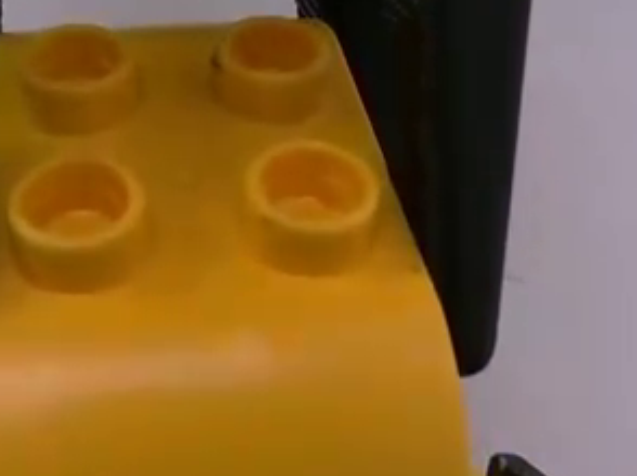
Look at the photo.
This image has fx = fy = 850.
How much distance separates the camera from the surface at (x=417, y=161) in centimeters? Digits only.
6.4
How far away from the viewer does the surface at (x=265, y=202) sit in centimeters? Digits only.
6.1
which one closer to camera, the surface at (x=570, y=68) or the surface at (x=588, y=362)?
surface at (x=588, y=362)
What is the depth value of the surface at (x=271, y=232) in centimeters? Digits only.
6.0
